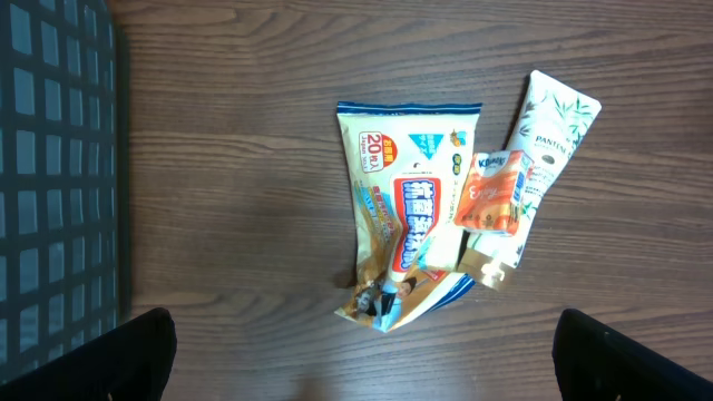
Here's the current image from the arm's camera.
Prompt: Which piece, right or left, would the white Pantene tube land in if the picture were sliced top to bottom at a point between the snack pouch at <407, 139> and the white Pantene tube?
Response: Right.

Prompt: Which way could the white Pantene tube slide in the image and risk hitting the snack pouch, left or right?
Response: Left.

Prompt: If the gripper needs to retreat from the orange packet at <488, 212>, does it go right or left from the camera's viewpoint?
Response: Left.

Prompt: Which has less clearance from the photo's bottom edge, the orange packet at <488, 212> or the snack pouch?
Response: The orange packet.

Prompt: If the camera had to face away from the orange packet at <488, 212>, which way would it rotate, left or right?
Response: Left.

